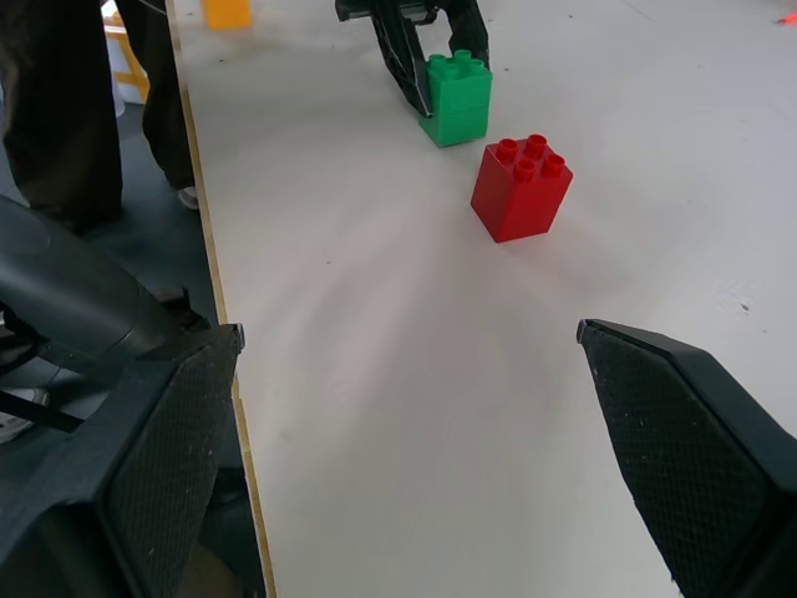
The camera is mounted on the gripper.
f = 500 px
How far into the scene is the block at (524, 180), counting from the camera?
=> about 21.7cm
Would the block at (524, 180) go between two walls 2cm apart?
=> nope
